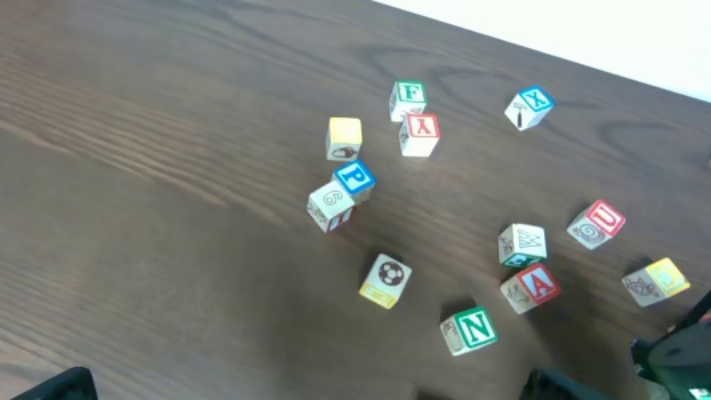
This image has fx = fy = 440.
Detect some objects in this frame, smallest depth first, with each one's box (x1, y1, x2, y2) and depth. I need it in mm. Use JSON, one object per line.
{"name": "wooden letter block", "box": [440, 307, 498, 356], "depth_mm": 342}
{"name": "wooden letter block", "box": [360, 255, 412, 309], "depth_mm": 354}
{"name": "wooden letter block", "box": [500, 264, 560, 313], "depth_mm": 364}
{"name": "wooden letter block", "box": [622, 259, 690, 307], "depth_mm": 377}
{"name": "wooden letter block", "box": [498, 224, 547, 268], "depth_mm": 380}
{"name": "wooden letter block", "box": [307, 181, 355, 232], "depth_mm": 380}
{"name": "wooden letter block", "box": [332, 160, 376, 204], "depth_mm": 393}
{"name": "wooden letter block", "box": [567, 199, 626, 249], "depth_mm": 399}
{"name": "wooden letter block", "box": [325, 117, 363, 161], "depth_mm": 417}
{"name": "wooden letter block", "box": [399, 113, 440, 157], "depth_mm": 424}
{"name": "wooden letter block", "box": [390, 80, 427, 123], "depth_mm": 444}
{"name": "wooden letter block", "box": [504, 87, 555, 131], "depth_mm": 456}

